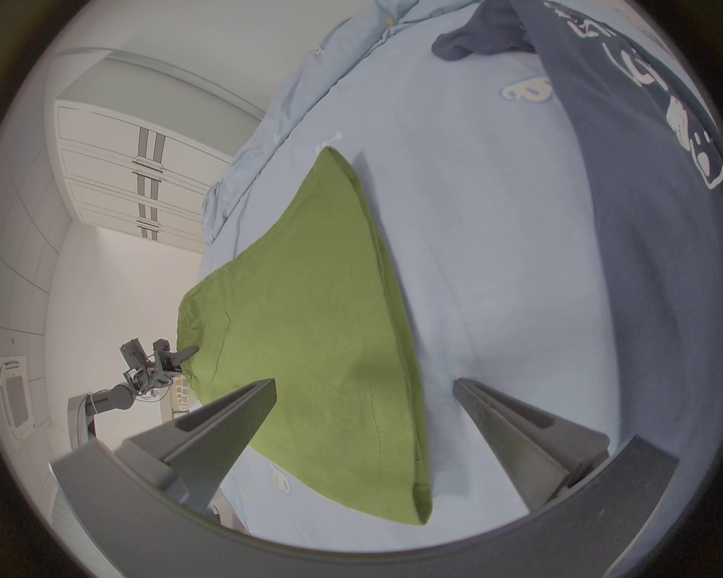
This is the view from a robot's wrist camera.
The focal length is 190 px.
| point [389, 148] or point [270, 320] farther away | Point [270, 320]. |
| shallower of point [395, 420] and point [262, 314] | Point [395, 420]. |
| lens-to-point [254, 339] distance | 18.5 cm. |
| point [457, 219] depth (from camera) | 9.8 cm. |
